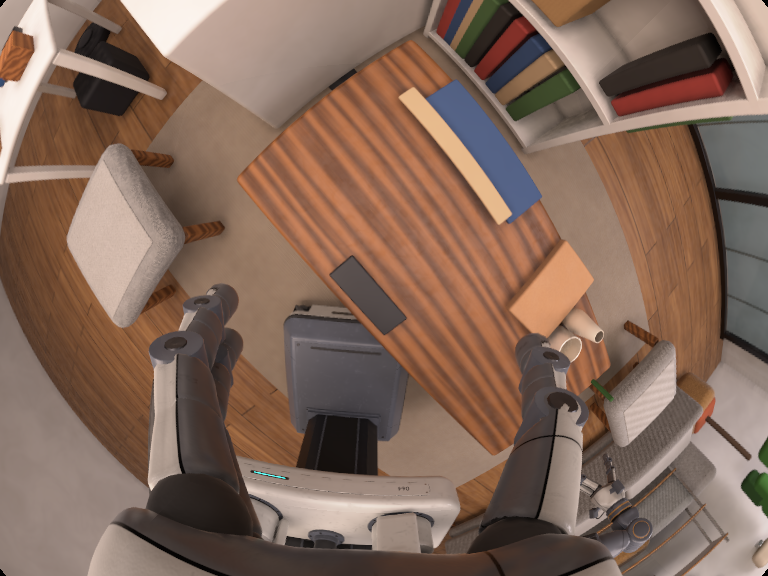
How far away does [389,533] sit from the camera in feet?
1.33

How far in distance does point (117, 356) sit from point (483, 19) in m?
2.52

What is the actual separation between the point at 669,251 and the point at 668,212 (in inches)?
9.85

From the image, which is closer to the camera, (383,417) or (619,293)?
(383,417)

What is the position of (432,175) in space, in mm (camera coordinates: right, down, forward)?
(117, -272, 651)

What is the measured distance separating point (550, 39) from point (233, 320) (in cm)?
155.5

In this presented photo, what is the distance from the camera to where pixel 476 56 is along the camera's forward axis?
0.77 m

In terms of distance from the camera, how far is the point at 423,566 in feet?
0.08

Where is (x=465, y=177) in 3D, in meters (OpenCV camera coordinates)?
(0.194, -0.263, 0.629)

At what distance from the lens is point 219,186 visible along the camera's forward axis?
3.355ft

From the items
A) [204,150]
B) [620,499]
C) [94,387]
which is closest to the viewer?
[620,499]

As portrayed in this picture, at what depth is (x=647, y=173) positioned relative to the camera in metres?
1.03

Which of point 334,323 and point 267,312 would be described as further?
point 267,312

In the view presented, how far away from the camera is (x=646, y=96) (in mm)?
343

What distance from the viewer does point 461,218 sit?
2.240 ft

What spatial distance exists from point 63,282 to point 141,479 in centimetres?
208.3

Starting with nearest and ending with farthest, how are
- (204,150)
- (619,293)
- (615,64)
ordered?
(615,64), (204,150), (619,293)

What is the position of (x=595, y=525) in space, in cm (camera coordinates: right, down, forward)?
(170.0, 190.9, 127.1)

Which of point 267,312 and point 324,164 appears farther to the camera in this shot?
point 267,312

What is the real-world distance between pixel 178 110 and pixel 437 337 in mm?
1458

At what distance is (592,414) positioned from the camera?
58.12 inches

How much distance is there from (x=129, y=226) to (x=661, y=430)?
2945mm

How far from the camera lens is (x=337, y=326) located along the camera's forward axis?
987 mm
